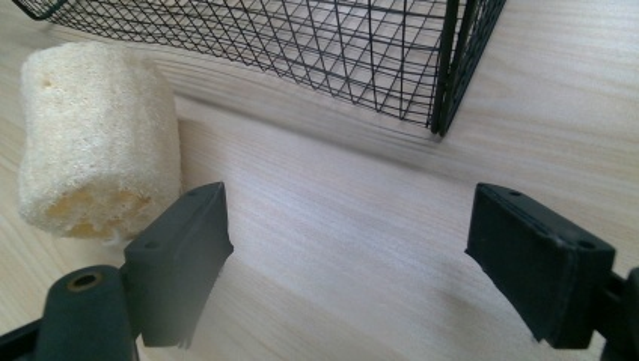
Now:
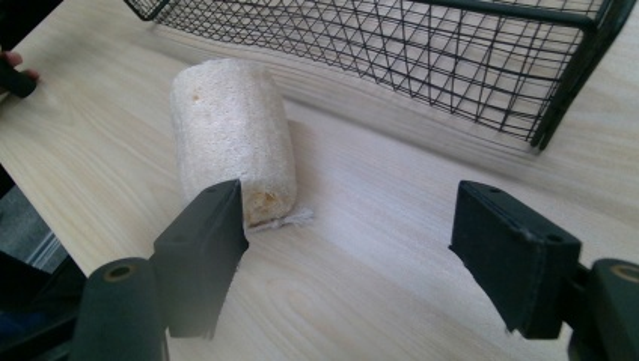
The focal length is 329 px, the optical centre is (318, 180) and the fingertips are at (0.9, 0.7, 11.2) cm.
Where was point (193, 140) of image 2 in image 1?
[36, 131]
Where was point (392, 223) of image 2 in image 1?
[290, 223]
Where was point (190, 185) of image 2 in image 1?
[26, 185]
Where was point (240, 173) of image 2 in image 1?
[88, 166]
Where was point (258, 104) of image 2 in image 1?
[127, 91]
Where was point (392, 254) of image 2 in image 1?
[288, 258]
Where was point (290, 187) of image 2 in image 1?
[162, 184]
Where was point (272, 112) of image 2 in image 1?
[146, 101]
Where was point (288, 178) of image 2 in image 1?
[160, 174]
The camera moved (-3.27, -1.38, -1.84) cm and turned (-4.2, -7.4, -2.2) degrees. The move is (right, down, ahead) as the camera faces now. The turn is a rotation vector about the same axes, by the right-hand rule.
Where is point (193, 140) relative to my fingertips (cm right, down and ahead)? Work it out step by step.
Match in image 1: (36, 131)
Lens distortion: small
Without the rotation = (36, 131) rotated by (4.2, 7.4, 2.2) degrees = (102, 103)
Parallax in x = 102 - 193 = -91 px
Pixels from centre = 102 - 318 = -216 px
Depth = (focal length · move right - pixels from centre · move ahead) / parallax = (329 · (-3.27) - (-216) · (-1.84)) / (-91) = (-1075.83 - 397.44) / (-91) = -1473.27 / (-91) = 16.2 cm
Right of the camera = (x - centre x) · depth / focal length = (193 - 318) · 16.2 / 329 = -6.2 cm
Down from the camera = (y - centre y) · depth / focal length = (140 - 180) · 16.2 / 329 = -2.0 cm
Offset = (right, down, depth) - fingertips = (-6.2, -2.0, 16.2) - (0.9, 0.7, 11.2) = (-7.1, -2.7, 5.0) cm
Between the fingers? no
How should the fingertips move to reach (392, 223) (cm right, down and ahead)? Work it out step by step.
Match in image 1: (290, 223)
Lens distortion: small
Without the rotation = (290, 223) rotated by (4.2, 7.4, 2.2) degrees = (331, 198)
Parallax in x = 331 - 392 = -61 px
Pixels from centre = 331 - 318 = 13 px
Depth = (focal length · move right - pixels from centre · move ahead) / parallax = (329 · (-3.27) - 13 · (-1.84)) / (-61) = (-1075.83 - (-23.92)) / (-61) = -1051.91 / (-61) = 17.2 cm
Right of the camera = (x - centre x) · depth / focal length = (392 - 318) · 17.2 / 329 = 3.9 cm
Down from the camera = (y - centre y) · depth / focal length = (223 - 180) · 17.2 / 329 = 2.2 cm
Offset = (right, down, depth) - fingertips = (3.9, 2.2, 17.2) - (0.9, 0.7, 11.2) = (3.0, 1.5, 6.0) cm
Between the fingers? no
